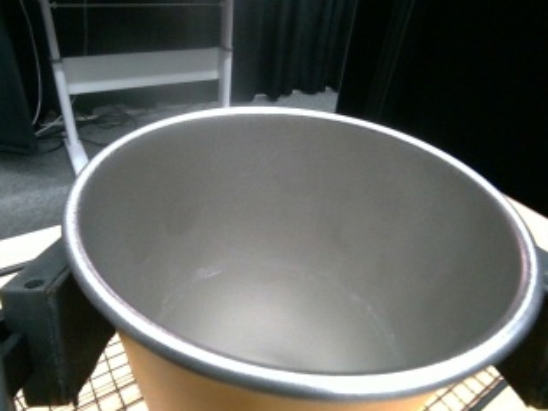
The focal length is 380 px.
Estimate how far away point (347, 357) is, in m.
0.119
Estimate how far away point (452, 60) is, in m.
1.198
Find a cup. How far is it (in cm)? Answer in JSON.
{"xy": [293, 289], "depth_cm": 13.8}
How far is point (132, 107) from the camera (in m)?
2.064
